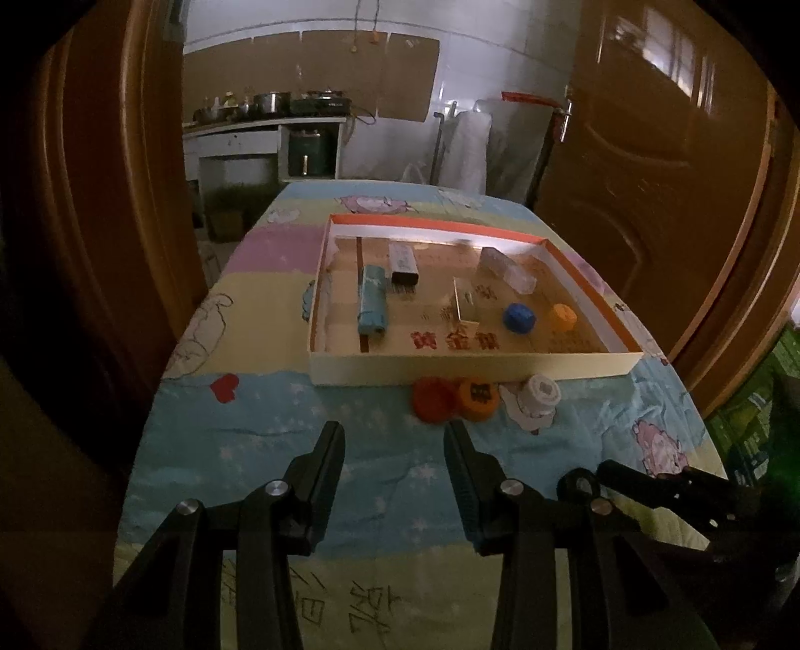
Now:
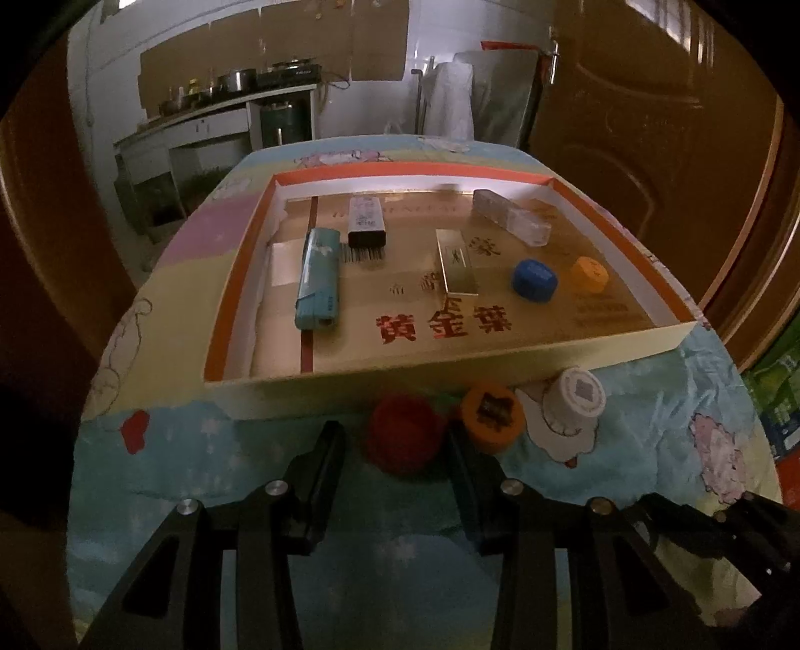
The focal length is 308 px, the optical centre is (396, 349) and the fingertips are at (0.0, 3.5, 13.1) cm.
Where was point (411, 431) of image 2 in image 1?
[436, 397]
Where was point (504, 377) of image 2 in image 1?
[492, 376]
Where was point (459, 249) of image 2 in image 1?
[468, 292]
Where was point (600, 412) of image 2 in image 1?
[556, 403]
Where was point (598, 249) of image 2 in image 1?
[573, 299]
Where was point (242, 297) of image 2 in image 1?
[319, 307]
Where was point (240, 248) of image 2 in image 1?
[318, 274]
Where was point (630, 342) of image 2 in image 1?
[585, 361]
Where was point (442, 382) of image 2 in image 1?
[452, 372]
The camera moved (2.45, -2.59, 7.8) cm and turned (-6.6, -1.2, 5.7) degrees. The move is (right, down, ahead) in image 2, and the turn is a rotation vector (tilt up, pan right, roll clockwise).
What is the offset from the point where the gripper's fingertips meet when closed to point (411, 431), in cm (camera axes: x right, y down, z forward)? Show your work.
In image 1: (436, 397)
Lens distortion: small
Without the rotation = (436, 397) rotated by (6.6, 1.2, -5.7) degrees = (445, 357)
Parallax in y = 357 - 431 = -74 px
Pixels from centre = 357 - 349 = 8 px
Depth = (focal length * move down - pixels from centre * move ahead) / parallax = (308 * (-2.59) - 8 * 7.8) / (-74) = (-797.72 - 62.4) / (-74) = -860.12 / (-74) = 11.6 cm
Right of the camera = (x - centre x) * depth / focal length = (411 - 396) * 11.6 / 308 = 0.6 cm
Down from the camera = (y - centre y) * depth / focal length = (431 - 349) * 11.6 / 308 = 3.1 cm
Offset = (right, down, depth) - fingertips = (0.6, 3.1, 11.6) - (0.0, 3.5, 13.1) = (0.6, -0.4, -1.5) cm
If I closed now, would that point be between the fingertips? yes
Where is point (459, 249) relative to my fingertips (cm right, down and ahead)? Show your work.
In image 1: (468, 292)
Lens distortion: small
Without the rotation = (468, 292) rotated by (6.6, 1.2, -5.7) degrees = (469, 246)
Parallax in x = 469 - 459 = 10 px
Pixels from centre = 469 - 396 = 73 px
Depth = (focal length * move right - pixels from centre * move ahead) / parallax = (308 * 2.45 - 73 * 7.8) / 10 = (754.6 - 569.4) / 10 = 185.2 / 10 = 18.5 cm
Right of the camera ≈ 4.0 cm
Down from the camera ≈ -6.4 cm
Offset = (right, down, depth) - fingertips = (4.0, -6.4, 18.5) - (0.0, 3.5, 13.1) = (4.0, -9.9, 5.4) cm
If I closed now, would that point be between the fingertips? no
